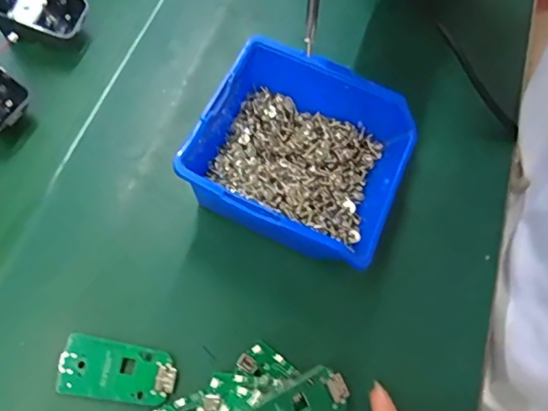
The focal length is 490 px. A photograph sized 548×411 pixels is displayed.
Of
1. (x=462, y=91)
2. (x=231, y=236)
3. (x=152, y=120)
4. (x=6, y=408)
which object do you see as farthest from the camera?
(x=462, y=91)

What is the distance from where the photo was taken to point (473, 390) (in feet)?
0.982

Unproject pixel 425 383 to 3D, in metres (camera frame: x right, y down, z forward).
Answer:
(0.086, 0.101, 0.289)

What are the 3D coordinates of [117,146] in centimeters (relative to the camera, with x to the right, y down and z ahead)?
(-11.2, -4.2, 34.6)

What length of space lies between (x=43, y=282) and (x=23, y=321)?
0.083 ft

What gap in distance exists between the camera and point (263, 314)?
298 millimetres

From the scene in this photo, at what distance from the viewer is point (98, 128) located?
347 millimetres

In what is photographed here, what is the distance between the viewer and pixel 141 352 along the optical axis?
275 mm

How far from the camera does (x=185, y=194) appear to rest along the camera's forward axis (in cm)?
33.0

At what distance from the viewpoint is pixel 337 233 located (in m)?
0.295

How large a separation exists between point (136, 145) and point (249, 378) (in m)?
0.179

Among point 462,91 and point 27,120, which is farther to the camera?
point 462,91

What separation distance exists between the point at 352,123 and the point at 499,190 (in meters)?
0.124

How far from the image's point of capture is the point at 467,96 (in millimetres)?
400

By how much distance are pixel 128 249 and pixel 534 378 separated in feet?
0.847

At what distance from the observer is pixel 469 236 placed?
0.346m

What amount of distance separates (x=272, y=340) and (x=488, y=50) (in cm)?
29.8

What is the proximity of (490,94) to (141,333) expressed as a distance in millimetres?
321

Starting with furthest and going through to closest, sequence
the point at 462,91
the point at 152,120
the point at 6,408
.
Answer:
the point at 462,91 > the point at 152,120 > the point at 6,408

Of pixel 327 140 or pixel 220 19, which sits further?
pixel 220 19

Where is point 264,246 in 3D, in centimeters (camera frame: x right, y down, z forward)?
(-0.6, 2.6, 31.3)

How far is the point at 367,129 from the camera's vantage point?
335mm

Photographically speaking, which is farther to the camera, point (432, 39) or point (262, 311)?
point (432, 39)
